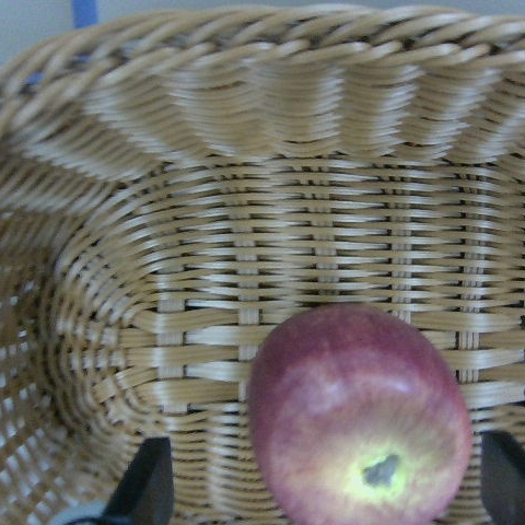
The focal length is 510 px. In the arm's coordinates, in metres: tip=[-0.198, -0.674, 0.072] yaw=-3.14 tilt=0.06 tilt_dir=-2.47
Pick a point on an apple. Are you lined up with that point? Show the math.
Apple: pixel (362, 432)
Spot straight below the gripper: (322, 445)
Offset right in the image ≈ 0.011 m
Offset up in the image ≈ 0.007 m
Image right, in the arm's axes = (cos(yaw), sin(yaw)) = (cos(-3.14), sin(-3.14)) = (-1.000, -0.002)
Image up, in the arm's axes = (-sin(yaw), cos(yaw)) = (0.002, -1.000)
Move = offset right × image right + offset up × image up = 0.011 × (-1.000, -0.002) + 0.007 × (0.002, -1.000) = (-0.011, -0.007) m
Goal = tip + move = (-0.198, -0.674) + (-0.011, -0.007) = (-0.209, -0.681) m
Length of the move = √((-0.011)² + (-0.007)²) = 0.013 m
Lined up (within 0.02 m)? 0.013 < 0.02, so yes
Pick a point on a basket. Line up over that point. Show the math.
Basket: pixel (170, 181)
Spot straight below the gripper: (322, 445)
Offset right in the image ≈ -0.056 m
Offset up in the image ≈ 0.088 m
Image right, in the arm's axes = (cos(yaw), sin(yaw)) = (cos(-3.14), sin(-3.14)) = (-1.000, -0.002)
Image up, in the arm's axes = (-sin(yaw), cos(yaw)) = (0.002, -1.000)
Move = offset right × image right + offset up × image up = -0.056 × (-1.000, -0.002) + 0.088 × (0.002, -1.000) = (0.056, -0.088) m
Goal = tip + move = (-0.198, -0.674) + (0.056, -0.088) = (-0.142, -0.762) m
Length of the move = √(0.056² + (-0.088)²) = 0.104 m
Lined up to begin with (within 0.02 m)? 0.104 ≥ 0.02, so no
